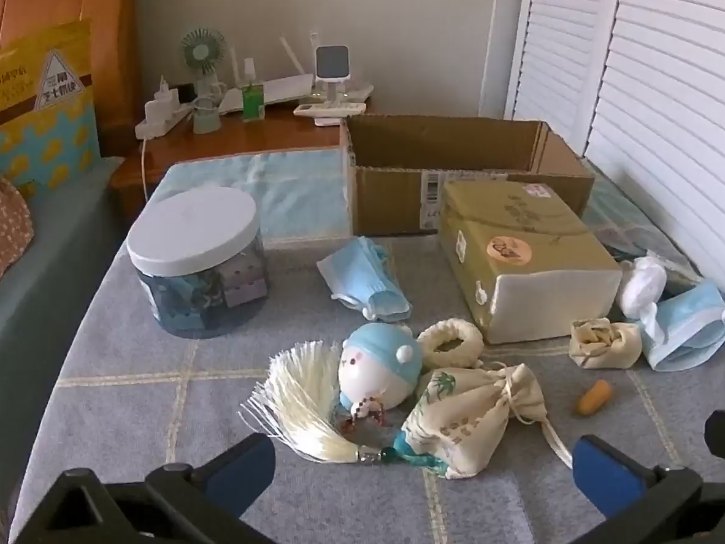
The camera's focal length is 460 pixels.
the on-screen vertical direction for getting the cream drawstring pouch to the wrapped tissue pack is up
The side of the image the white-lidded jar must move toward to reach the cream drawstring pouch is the right.
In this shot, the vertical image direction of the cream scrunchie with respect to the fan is down.
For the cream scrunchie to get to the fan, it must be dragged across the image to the left.
